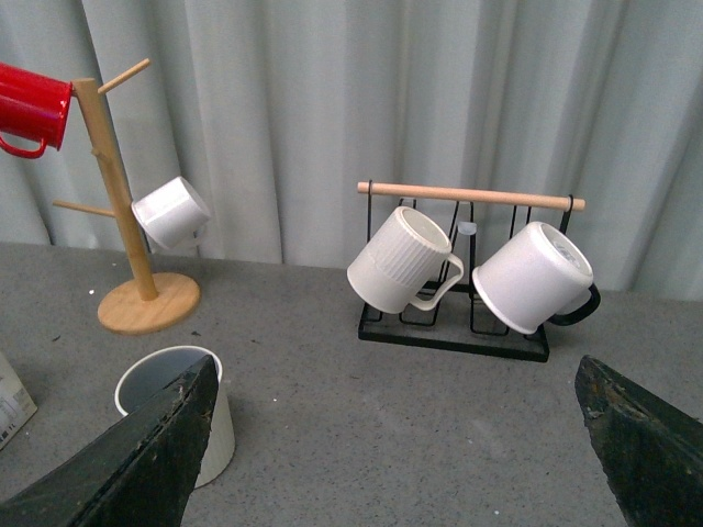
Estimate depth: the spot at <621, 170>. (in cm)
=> 57.5 centimetres
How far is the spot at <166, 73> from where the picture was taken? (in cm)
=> 58.4 centimetres
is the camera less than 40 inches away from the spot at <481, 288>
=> Yes
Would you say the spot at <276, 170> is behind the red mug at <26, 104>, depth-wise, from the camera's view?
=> Yes
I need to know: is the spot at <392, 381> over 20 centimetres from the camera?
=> Yes
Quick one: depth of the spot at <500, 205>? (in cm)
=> 54.4 centimetres
